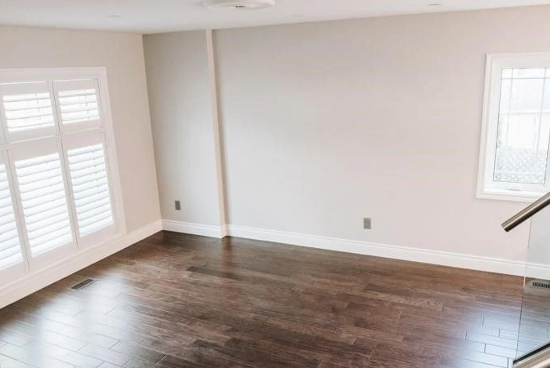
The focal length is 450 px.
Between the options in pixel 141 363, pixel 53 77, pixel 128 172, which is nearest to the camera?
pixel 141 363

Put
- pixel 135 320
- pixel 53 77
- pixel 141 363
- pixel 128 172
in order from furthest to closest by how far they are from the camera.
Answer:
pixel 128 172
pixel 53 77
pixel 135 320
pixel 141 363

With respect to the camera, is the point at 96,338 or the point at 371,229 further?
the point at 371,229

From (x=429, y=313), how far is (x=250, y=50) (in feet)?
10.5

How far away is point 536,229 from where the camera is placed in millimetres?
3365

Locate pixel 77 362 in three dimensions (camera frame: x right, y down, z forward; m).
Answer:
(-1.40, 1.27, 3.20)

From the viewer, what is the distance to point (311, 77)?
471 cm

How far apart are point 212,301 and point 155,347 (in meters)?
0.75

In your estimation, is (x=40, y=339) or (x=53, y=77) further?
(x=53, y=77)

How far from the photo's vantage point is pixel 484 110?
4.06m

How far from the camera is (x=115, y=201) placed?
519 cm

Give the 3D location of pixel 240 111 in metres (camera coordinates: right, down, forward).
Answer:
(-0.39, -0.82, 5.16)

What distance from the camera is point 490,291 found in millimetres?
3941

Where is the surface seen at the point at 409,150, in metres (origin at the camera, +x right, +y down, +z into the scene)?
(1.33, -0.33, 4.44)

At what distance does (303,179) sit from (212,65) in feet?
5.41

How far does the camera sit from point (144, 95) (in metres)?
5.50

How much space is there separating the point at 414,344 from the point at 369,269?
1320mm

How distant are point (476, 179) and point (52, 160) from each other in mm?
4066

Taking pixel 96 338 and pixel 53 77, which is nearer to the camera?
pixel 96 338

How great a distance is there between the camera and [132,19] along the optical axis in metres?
3.79

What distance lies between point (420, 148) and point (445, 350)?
1992 mm

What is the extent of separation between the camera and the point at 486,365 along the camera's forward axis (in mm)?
2953

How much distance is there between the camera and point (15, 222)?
406cm
